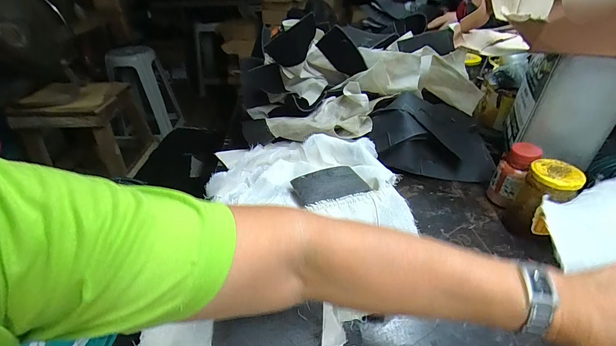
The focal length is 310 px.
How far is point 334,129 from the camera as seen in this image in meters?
0.611

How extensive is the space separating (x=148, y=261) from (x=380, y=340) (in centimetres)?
26.0

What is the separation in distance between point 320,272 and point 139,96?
263.8cm

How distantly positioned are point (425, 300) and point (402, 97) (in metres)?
0.406

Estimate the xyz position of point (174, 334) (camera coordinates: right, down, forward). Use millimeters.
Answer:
(-133, 161, 313)

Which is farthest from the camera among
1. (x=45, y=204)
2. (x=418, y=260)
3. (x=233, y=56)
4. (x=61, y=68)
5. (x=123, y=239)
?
(x=233, y=56)

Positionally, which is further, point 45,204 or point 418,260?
point 418,260

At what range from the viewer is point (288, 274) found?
244 millimetres

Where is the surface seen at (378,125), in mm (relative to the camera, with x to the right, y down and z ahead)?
(125, -85, 561)

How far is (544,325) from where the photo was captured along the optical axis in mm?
241

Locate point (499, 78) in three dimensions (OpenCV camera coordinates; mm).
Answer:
(357, -176, 585)

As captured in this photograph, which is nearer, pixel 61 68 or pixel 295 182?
pixel 295 182

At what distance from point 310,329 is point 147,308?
17.5cm

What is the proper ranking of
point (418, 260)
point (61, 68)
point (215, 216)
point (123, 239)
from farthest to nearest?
point (61, 68) → point (418, 260) → point (215, 216) → point (123, 239)

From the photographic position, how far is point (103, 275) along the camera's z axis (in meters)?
0.172

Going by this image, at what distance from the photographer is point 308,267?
0.249 m

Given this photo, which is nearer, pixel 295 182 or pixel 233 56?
pixel 295 182

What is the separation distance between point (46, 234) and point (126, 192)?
5.1 cm

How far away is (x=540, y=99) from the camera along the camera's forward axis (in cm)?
45.9

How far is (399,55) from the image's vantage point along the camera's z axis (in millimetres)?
576

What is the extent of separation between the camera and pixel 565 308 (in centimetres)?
24.0

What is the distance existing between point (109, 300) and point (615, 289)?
13.83 inches

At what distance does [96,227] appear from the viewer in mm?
174
